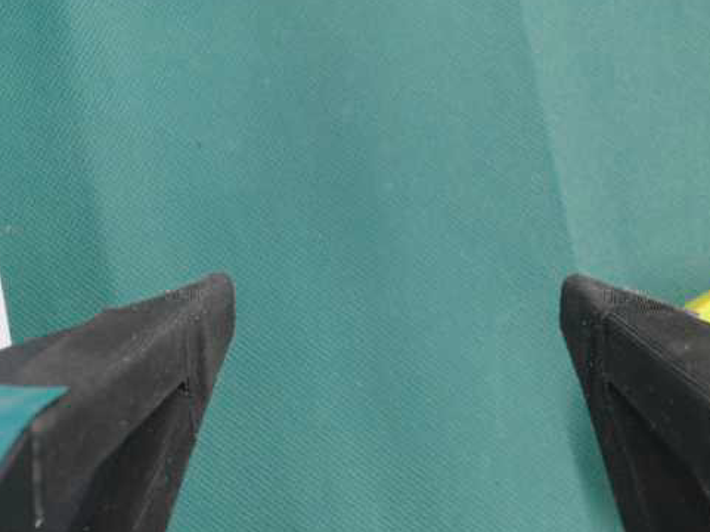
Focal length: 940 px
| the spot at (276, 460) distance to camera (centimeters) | 23.9 |
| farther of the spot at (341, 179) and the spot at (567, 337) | spot at (341, 179) |
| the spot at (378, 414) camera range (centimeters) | 23.9 |
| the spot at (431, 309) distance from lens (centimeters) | 24.0 |
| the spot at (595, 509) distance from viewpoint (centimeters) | 23.3 |
